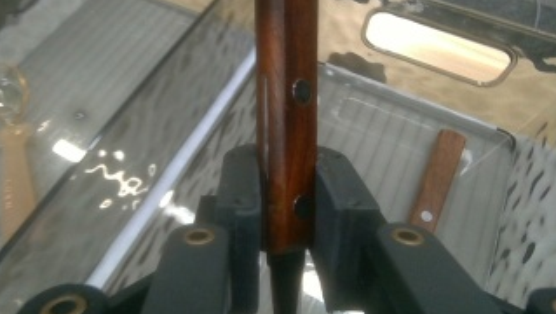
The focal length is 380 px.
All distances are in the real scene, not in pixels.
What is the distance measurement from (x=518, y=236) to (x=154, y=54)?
0.256 metres

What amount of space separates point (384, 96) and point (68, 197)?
0.680 ft

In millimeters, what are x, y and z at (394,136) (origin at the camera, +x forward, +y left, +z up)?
(255, -76, 13)

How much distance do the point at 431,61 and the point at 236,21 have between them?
0.124 meters

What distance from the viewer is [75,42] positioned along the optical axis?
11.00 inches

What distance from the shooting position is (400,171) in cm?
24.3

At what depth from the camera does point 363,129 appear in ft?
0.841

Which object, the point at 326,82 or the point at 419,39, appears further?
the point at 326,82

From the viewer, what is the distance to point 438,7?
0.212m

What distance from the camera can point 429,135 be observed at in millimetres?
258

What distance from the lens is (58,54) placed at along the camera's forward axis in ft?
0.896

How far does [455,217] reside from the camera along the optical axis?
0.760 ft

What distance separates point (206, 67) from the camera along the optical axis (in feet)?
0.738

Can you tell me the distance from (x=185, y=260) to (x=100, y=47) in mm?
268

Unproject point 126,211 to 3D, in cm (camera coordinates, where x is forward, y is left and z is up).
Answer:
(20.8, 8.6, -3.1)

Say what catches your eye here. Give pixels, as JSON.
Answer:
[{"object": "wooden-handled knife", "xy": [286, 98]}]

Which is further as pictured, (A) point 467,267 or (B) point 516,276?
(A) point 467,267

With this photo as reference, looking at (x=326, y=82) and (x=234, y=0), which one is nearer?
(x=234, y=0)
